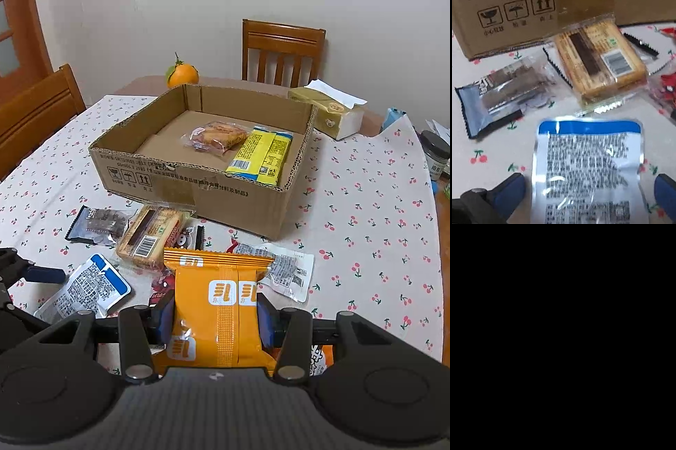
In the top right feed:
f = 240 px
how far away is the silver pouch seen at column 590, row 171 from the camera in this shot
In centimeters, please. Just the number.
15.6
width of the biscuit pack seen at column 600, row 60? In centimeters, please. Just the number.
5.7
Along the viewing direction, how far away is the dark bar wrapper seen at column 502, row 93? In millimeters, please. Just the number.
181
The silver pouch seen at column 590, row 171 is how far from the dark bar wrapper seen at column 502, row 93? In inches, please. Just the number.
3.6
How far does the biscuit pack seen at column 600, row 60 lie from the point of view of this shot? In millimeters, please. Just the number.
184
